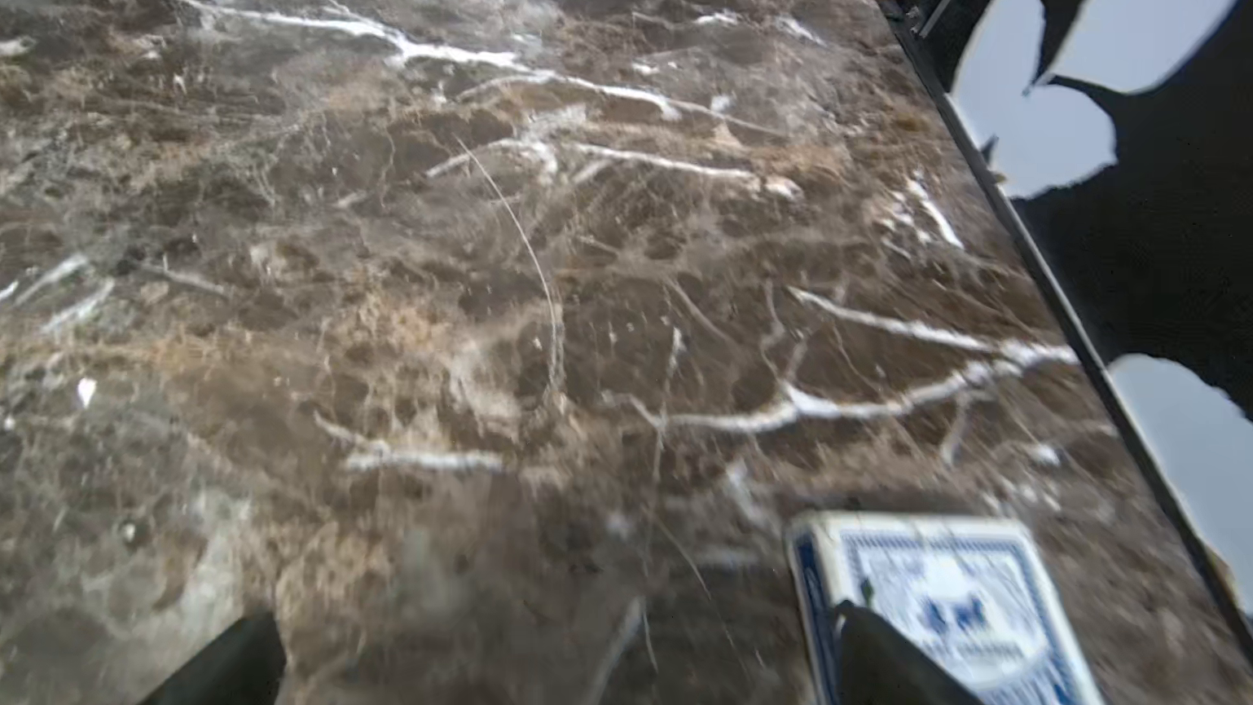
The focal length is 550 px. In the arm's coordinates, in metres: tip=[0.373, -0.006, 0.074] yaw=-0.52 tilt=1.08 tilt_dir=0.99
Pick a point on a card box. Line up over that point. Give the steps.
Card box: at (958, 603)
Where the gripper would land: (520, 675)
Gap right in the image ≈ 0.119 m
Gap up in the image ≈ 0.016 m
Image right, in the arm's axes = (cos(yaw), sin(yaw)) = (cos(-0.52), sin(-0.52)) = (0.868, -0.497)
Image up, in the arm's axes = (-sin(yaw), cos(yaw)) = (0.497, 0.868)
Move = gap right × image right + gap up × image up = 0.119 × (0.868, -0.497) + 0.016 × (0.497, 0.868) = (0.111, -0.045) m
Target = tip + move = (0.373, -0.006) + (0.111, -0.045) = (0.484, -0.051) m
Distance to move = √(0.111² + (-0.045)²) = 0.120 m
Lined up before moving (within 0.02 m)? 0.120 ≥ 0.02, so no
